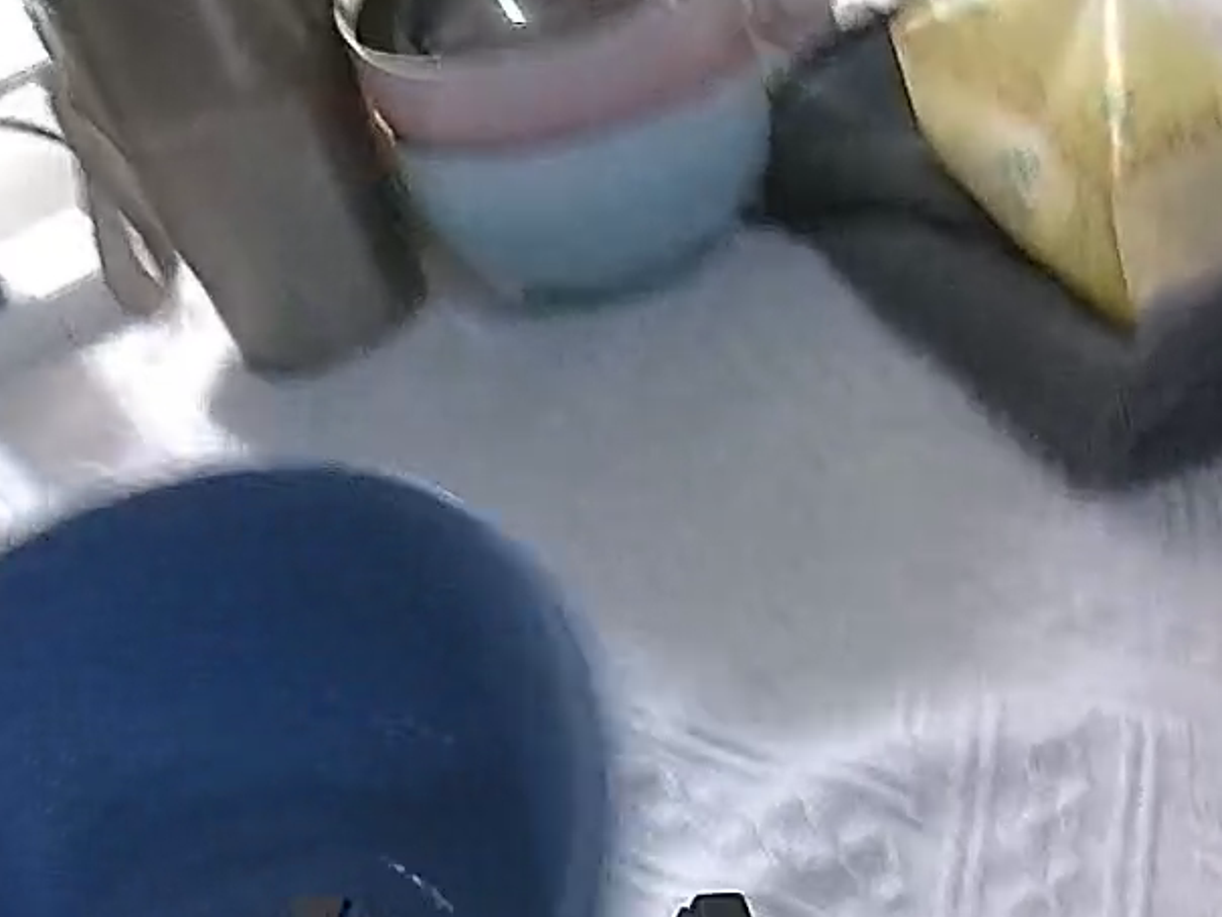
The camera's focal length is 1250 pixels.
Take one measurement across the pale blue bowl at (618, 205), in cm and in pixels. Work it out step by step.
True span ≈ 10.1 cm
Edges: (436, 235), (765, 160)
Span in the image = √((765 - 436)² + (235 - 160)²) = 337 px
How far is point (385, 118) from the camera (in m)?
0.347
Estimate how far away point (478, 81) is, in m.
0.309
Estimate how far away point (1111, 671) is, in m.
0.231
